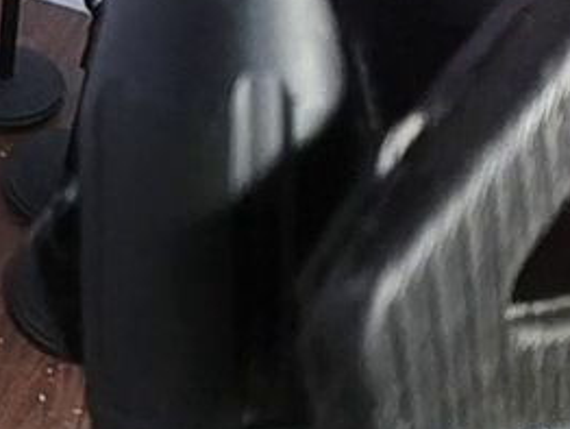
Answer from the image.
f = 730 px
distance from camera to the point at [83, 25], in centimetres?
74.7 cm or so.
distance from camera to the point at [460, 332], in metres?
Roughly 0.047 m.
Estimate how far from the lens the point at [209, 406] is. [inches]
Maybe 2.3 in.
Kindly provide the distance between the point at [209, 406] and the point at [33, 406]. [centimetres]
Just about 43.1 cm.
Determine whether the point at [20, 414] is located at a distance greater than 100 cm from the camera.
No
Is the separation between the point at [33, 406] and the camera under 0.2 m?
No
